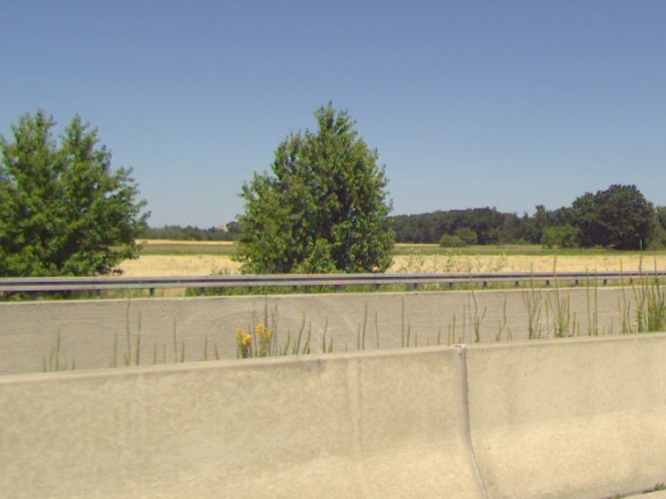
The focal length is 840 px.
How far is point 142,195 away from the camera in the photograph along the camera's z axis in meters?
27.3

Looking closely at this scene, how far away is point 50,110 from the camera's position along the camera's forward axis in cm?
2625

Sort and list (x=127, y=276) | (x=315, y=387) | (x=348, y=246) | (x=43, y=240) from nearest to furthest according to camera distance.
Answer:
1. (x=315, y=387)
2. (x=127, y=276)
3. (x=43, y=240)
4. (x=348, y=246)

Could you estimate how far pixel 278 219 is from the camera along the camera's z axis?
95.0 ft

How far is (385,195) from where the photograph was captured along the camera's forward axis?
99.2 feet

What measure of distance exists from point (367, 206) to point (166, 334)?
23262 millimetres

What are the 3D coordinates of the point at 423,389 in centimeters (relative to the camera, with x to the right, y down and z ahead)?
(47, 69, 428)

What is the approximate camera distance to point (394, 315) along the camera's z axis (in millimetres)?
6783

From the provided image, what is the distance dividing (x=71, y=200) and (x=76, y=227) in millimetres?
851

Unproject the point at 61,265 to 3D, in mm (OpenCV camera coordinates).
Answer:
(-7661, 414, 25327)

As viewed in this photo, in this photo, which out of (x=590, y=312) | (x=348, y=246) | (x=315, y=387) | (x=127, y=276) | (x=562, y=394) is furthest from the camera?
(x=348, y=246)

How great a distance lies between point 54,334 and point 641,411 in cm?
374

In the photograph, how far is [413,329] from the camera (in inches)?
268

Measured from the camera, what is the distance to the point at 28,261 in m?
25.2

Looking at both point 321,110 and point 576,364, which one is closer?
point 576,364

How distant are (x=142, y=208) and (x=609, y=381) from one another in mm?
23801

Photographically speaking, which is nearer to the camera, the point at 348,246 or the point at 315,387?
the point at 315,387

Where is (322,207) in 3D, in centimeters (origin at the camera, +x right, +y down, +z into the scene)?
(-26, -138, 2878)

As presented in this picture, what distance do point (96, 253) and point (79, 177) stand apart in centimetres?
229

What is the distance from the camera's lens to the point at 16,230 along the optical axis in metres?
24.9

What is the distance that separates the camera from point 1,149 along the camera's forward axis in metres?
25.4

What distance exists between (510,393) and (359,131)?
25.2 meters

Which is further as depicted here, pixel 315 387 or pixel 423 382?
pixel 423 382
